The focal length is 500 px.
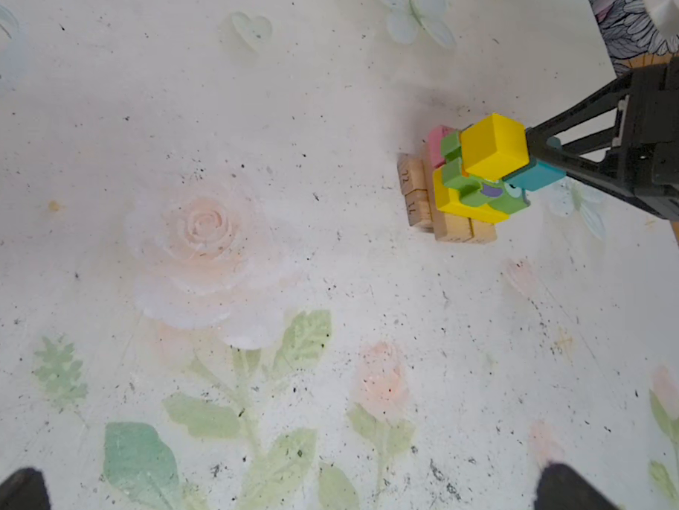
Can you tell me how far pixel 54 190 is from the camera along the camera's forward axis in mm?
266

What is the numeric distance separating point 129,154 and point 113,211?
0.037m

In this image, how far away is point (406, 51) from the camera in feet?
1.502

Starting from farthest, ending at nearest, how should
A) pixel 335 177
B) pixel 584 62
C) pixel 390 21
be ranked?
1. pixel 584 62
2. pixel 390 21
3. pixel 335 177

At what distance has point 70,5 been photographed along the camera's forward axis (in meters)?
0.297

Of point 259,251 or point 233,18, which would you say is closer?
point 259,251

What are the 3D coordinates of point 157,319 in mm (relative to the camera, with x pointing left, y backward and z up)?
(105, -280, -33)

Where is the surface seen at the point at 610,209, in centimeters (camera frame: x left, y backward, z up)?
(-28.6, -56.4, 4.9)

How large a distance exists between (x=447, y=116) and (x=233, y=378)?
298 millimetres

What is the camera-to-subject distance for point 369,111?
41.3 centimetres

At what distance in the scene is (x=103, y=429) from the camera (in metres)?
0.253

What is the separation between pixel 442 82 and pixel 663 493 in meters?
0.389

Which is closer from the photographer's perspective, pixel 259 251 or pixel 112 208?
pixel 112 208

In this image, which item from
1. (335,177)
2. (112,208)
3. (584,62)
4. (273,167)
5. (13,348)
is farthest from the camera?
(584,62)

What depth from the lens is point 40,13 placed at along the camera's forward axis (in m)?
0.285

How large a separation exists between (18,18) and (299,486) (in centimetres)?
30.9

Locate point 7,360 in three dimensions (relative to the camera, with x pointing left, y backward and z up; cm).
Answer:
(16.4, -23.7, -4.8)

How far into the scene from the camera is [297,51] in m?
0.388

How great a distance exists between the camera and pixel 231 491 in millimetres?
281

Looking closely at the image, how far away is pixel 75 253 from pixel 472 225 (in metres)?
0.278

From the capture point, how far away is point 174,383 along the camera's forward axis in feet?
0.910

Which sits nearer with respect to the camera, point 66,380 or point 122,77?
point 66,380

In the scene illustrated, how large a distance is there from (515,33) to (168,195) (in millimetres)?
448
